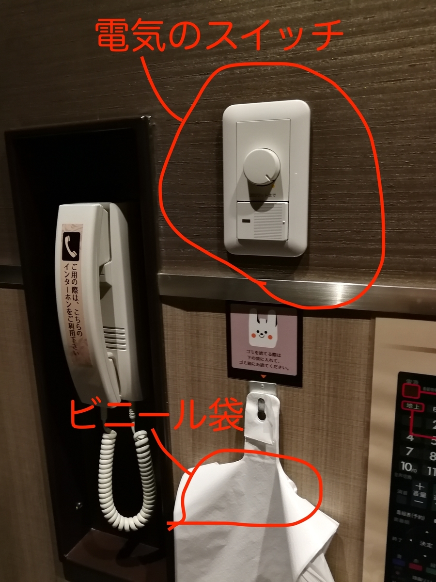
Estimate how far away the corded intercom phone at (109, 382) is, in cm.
50.5
